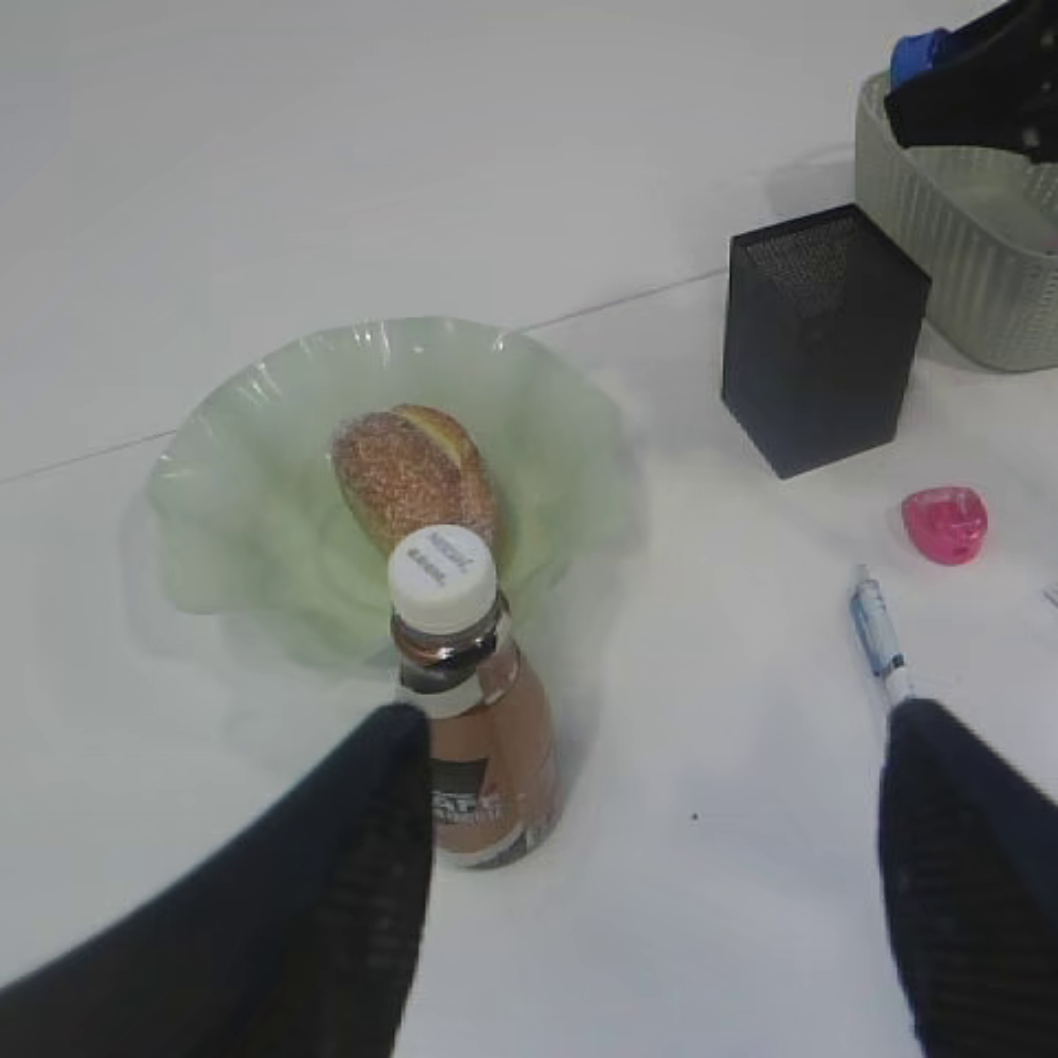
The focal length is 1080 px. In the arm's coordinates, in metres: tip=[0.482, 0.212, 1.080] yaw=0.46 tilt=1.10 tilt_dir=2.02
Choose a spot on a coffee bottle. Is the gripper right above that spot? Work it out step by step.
Coffee bottle: pixel (470, 706)
Where the gripper would land: below the image
Error right in the image ≈ -0.052 m
Error up in the image ≈ 0.129 m
Image right, in the arm's axes = (cos(yaw), sin(yaw)) = (cos(0.46), sin(0.46)) = (0.896, 0.444)
Image up, in the arm's axes = (-sin(yaw), cos(yaw)) = (-0.444, 0.896)
Move = error right · image right + error up · image up = -0.052 · (0.896, 0.444) + 0.129 · (-0.444, 0.896) = (-0.104, 0.092) m
New position = tip + move = (0.482, 0.212) + (-0.104, 0.092) = (0.378, 0.304) m
Length of the move = √((-0.104)² + 0.092²) = 0.139 m
Lined up (within 0.02 m)? 0.139 ≥ 0.02, so no
